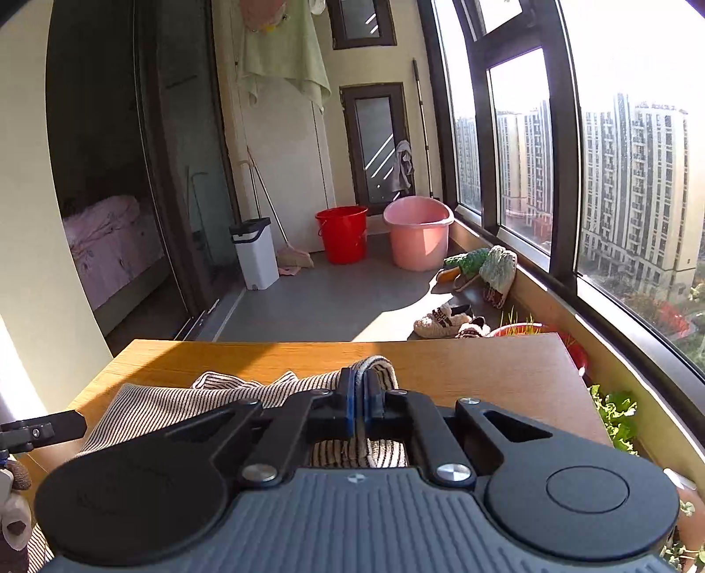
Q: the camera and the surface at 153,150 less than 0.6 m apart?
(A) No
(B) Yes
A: (A)
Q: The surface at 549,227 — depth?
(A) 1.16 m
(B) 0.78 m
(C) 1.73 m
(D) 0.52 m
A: (A)
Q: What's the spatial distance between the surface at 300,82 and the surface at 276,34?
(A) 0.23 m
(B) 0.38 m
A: (B)
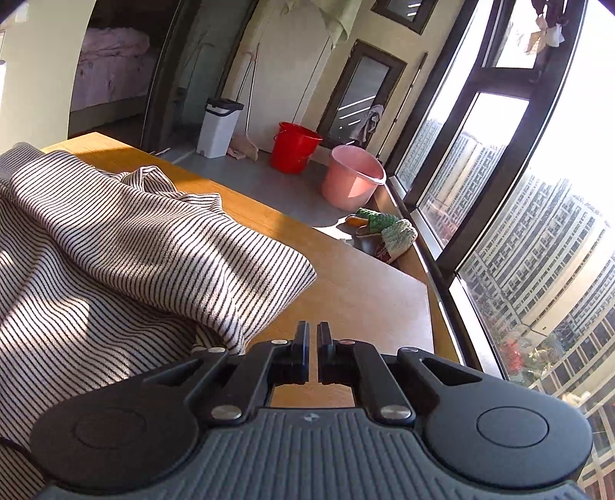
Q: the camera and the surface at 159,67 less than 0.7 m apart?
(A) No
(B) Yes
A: (A)
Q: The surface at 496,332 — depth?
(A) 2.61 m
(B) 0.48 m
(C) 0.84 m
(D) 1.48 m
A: (C)
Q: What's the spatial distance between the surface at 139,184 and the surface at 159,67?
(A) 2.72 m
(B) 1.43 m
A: (B)
